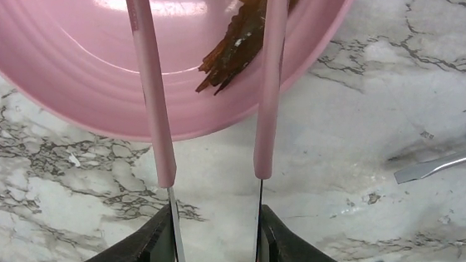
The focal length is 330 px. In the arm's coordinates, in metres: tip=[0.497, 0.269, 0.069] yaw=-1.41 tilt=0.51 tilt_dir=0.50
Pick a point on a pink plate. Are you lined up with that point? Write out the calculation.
Pink plate: at (48, 24)
Spot straight below the gripper: (237, 171)
Gap right in the picture ≈ -0.098 m
Gap up in the picture ≈ 0.082 m
Picture right, in the arm's axes = (cos(yaw), sin(yaw)) = (cos(-1.41), sin(-1.41)) = (0.160, -0.987)
Picture up, in the arm's axes = (-sin(yaw), cos(yaw)) = (0.987, 0.160)
Move = gap right · picture right + gap up · picture up = -0.098 · (0.160, -0.987) + 0.082 · (0.987, 0.160) = (0.065, 0.110) m
New position = tip + move = (0.497, 0.269) + (0.065, 0.110) = (0.562, 0.379) m
Length of the move = √(0.065² + 0.110²) = 0.128 m
Lined up (within 0.02 m)? 0.128 ≥ 0.02, so no
